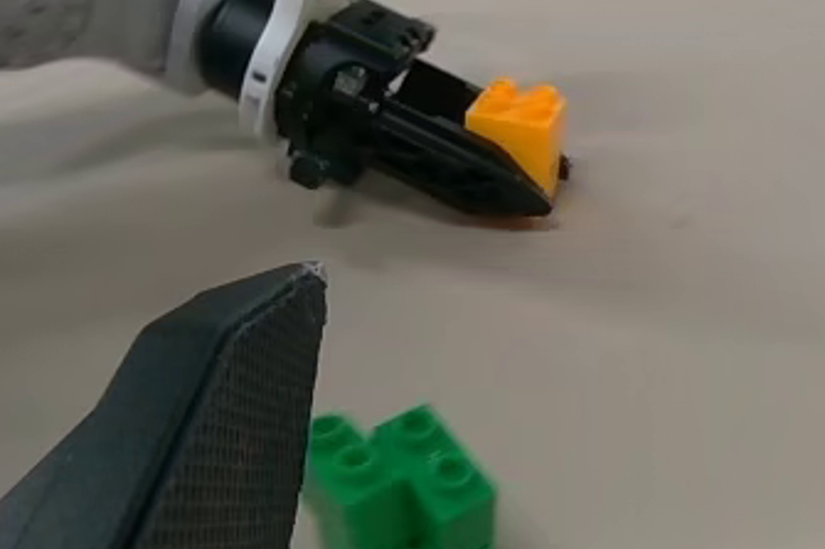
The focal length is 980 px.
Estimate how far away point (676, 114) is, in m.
0.429
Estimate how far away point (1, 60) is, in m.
0.336
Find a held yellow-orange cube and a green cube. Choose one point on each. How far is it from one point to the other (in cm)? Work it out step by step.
Held yellow-orange cube: pixel (513, 124), depth: about 34.8 cm
Green cube: pixel (407, 520), depth: about 21.2 cm
Offset in the image plane: about 9.7 cm
Depth offset = 34.8 - 21.2 = 13.6 cm
Total distance = sqrt(offset in the image plane^2 + depth offset^2) = sqrt(9.7^2 + 13.6^2) = 16.7 cm
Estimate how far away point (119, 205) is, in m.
0.359
